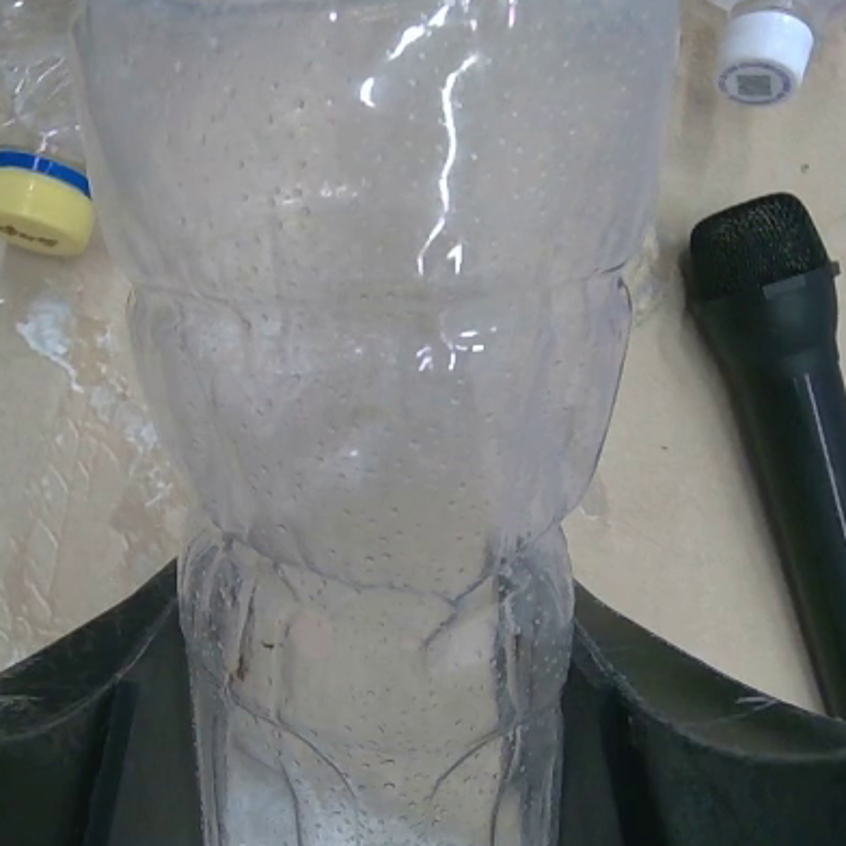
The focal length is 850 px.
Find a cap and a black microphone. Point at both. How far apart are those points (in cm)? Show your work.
Cap: at (765, 44), depth ≈ 28.1 cm
Black microphone: at (760, 270), depth ≈ 28.7 cm
Difference across the image ≈ 7.5 cm
Depth difference = 28.7 - 28.1 = 0.6 cm
Total distance = sqrt(difference across the image^2 + depth difference^2) = sqrt(7.5^2 + 0.6^2) = 7.5 cm
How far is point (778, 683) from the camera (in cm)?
32.8
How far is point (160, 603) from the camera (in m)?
0.108
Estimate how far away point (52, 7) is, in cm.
22.7
